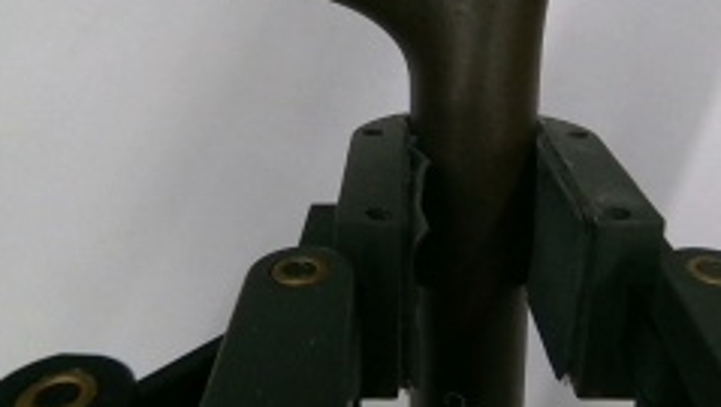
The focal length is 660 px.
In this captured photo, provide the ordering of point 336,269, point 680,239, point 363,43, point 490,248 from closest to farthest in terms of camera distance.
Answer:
point 336,269
point 490,248
point 680,239
point 363,43

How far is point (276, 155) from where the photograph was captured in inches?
7.59

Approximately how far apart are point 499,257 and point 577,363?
20 millimetres

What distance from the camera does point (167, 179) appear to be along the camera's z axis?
0.641 ft

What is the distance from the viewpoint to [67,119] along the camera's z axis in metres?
0.205

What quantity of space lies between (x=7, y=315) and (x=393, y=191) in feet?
0.496

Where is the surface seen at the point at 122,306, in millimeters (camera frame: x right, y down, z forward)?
(-64, 28, 187)

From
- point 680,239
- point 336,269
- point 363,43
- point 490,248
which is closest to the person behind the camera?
point 336,269

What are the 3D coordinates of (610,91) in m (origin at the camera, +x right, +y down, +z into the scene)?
(0.073, -0.033, 0.184)

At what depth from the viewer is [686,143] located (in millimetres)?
177

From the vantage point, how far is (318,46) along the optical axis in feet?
0.657

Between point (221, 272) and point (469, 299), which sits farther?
point (221, 272)

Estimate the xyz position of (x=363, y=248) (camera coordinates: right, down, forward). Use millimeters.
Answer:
(1, 5, 78)

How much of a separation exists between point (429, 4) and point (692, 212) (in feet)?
0.394

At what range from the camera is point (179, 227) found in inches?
7.52

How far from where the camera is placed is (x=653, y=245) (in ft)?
0.241

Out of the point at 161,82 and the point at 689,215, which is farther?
the point at 161,82

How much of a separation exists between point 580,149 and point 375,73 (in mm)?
111

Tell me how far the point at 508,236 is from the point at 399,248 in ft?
0.082

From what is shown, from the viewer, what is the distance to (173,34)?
209 millimetres

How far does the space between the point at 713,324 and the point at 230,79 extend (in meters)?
0.165

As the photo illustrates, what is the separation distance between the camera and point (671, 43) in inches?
7.29

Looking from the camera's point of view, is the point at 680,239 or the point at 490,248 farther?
the point at 680,239
